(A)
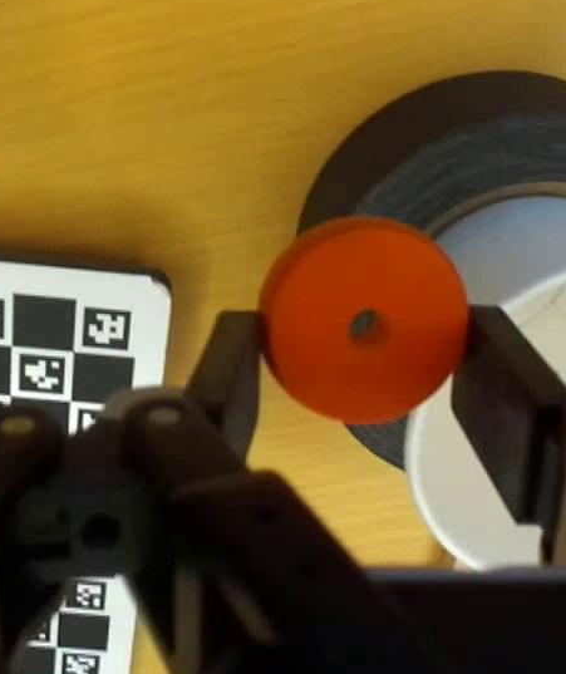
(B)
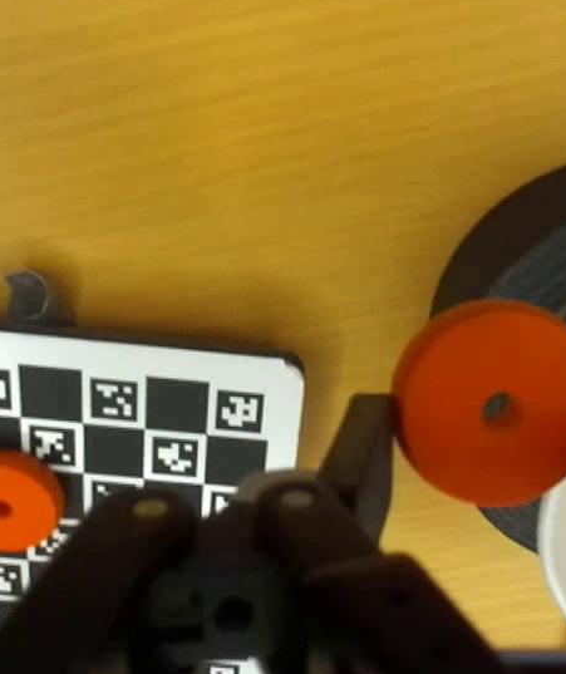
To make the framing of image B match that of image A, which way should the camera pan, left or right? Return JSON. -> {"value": "right"}
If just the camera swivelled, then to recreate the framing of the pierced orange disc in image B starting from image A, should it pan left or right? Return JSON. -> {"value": "left"}
